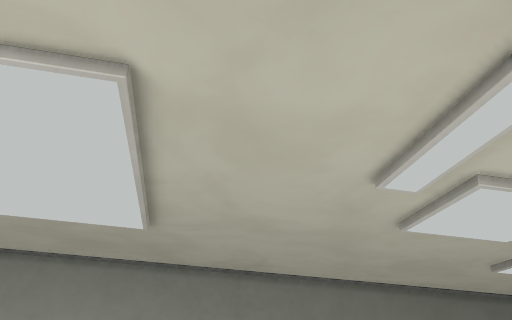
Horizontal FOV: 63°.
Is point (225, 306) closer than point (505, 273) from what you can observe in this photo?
No

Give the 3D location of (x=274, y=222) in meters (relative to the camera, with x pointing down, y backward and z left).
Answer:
(0.251, -1.661, -0.074)

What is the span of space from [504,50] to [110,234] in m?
1.726

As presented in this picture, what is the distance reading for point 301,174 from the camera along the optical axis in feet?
4.099

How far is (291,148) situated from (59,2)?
637 millimetres

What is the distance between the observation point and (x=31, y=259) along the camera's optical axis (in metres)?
2.359

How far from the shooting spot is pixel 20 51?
2.606 feet

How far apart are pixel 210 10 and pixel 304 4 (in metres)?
0.157

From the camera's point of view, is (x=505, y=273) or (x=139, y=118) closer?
(x=139, y=118)

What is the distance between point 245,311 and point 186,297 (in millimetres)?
358

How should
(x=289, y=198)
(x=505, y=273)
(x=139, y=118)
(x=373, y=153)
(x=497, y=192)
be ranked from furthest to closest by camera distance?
(x=505, y=273) → (x=289, y=198) → (x=497, y=192) → (x=373, y=153) → (x=139, y=118)

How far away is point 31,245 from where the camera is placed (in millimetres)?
2195

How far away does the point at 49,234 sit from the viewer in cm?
198.6

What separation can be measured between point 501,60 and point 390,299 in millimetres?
2207

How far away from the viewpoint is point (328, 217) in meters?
1.577

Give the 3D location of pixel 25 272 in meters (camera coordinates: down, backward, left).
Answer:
(0.631, -2.324, 1.294)

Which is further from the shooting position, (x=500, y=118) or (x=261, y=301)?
(x=261, y=301)

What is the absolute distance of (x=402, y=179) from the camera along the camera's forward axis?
1.159 metres

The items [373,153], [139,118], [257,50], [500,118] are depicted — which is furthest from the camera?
[373,153]

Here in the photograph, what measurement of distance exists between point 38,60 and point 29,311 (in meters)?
1.945

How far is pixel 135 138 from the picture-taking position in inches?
40.81

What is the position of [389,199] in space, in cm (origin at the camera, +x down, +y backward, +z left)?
(13.2, -138.9, -44.8)

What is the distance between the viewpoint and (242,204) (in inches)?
59.02
